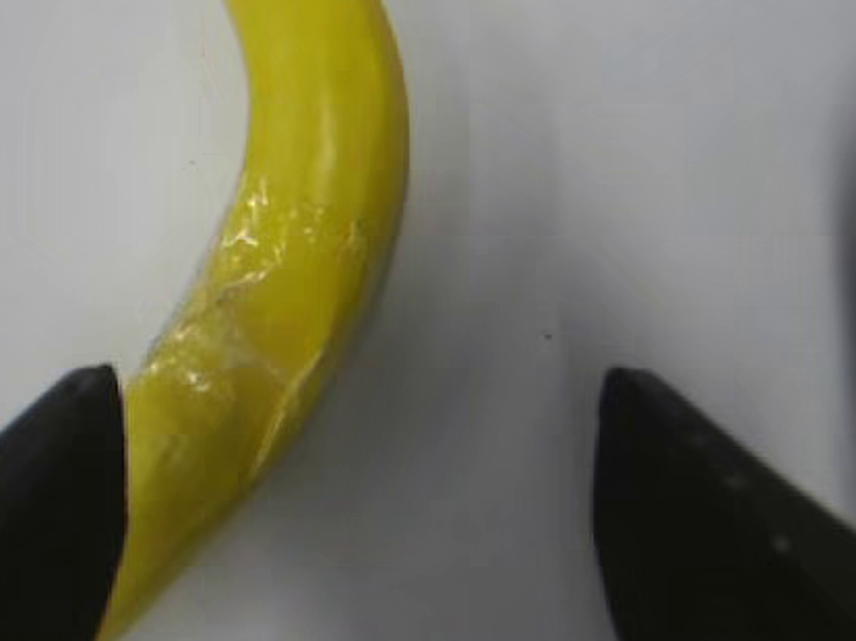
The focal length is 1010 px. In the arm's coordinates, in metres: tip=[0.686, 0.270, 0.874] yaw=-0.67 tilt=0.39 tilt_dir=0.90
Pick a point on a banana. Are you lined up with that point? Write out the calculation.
Banana: at (284, 222)
Going straight down, the gripper lands at: (353, 330)
Offset right in the image ≈ -0.014 m
Offset up in the image ≈ 0.024 m
Image right, in the arm's axes = (cos(yaw), sin(yaw)) = (cos(-0.67), sin(-0.67)) = (0.784, -0.621)
Image up, in the arm's axes = (-sin(yaw), cos(yaw)) = (0.621, 0.784)
Move = offset right × image right + offset up × image up = -0.014 × (0.784, -0.621) + 0.024 × (0.621, 0.784) = (0.004, 0.028) m
Goal = tip + move = (0.686, 0.270) + (0.004, 0.028) = (0.690, 0.298) m
Length of the move = √(0.004² + 0.028²) = 0.028 m
Lined up (within 0.02 m)? 0.028 ≥ 0.02, so no
